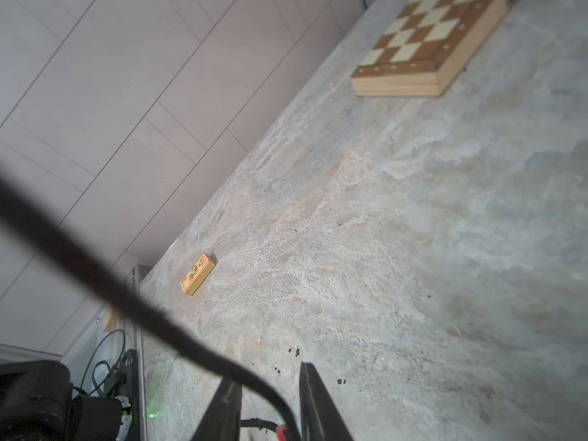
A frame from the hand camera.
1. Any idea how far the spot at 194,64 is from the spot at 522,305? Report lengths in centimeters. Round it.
53 centimeters.
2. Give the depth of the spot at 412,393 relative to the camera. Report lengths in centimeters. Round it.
17 centimeters.
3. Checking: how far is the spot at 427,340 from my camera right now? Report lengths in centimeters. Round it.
18 centimeters.
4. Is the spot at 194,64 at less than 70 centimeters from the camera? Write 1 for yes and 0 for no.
1
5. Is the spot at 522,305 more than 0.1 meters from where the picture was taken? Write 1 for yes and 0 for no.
1
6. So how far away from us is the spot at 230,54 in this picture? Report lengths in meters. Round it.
0.48 meters.
